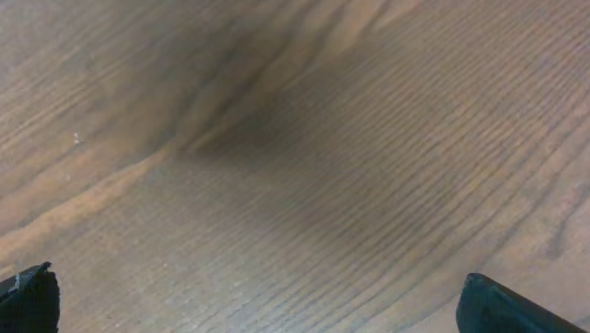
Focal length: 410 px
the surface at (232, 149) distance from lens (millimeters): 277
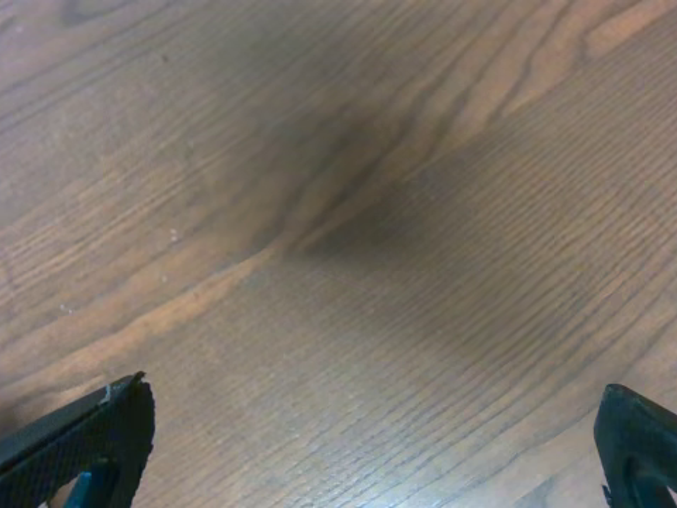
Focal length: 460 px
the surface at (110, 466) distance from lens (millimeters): 84
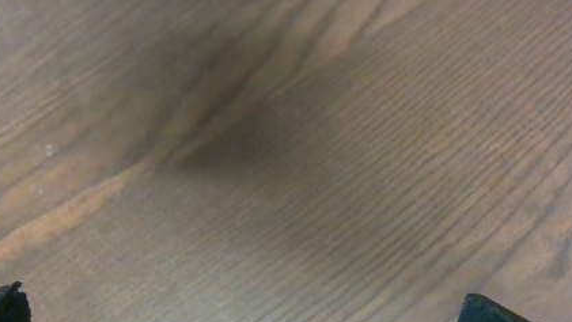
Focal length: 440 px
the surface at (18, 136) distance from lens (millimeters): 281
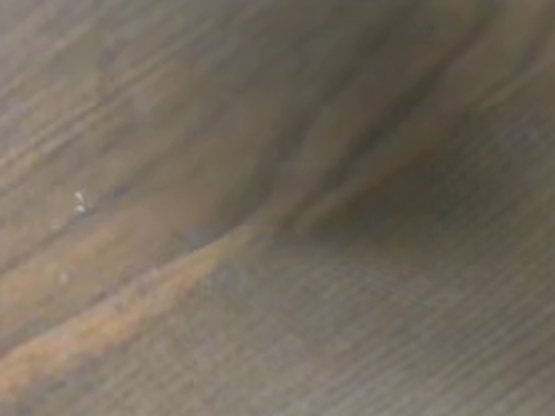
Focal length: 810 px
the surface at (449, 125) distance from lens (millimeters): 282
